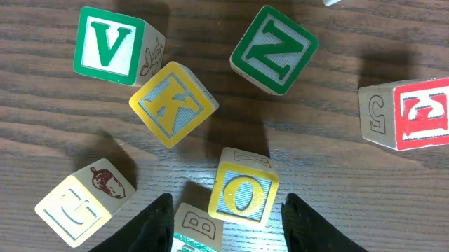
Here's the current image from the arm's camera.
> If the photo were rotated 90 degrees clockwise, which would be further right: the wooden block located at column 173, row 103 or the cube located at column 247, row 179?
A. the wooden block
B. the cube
A
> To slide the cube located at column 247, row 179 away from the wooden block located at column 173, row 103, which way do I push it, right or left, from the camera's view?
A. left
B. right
B
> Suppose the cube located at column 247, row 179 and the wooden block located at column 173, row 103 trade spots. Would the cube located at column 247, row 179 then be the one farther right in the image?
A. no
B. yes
A
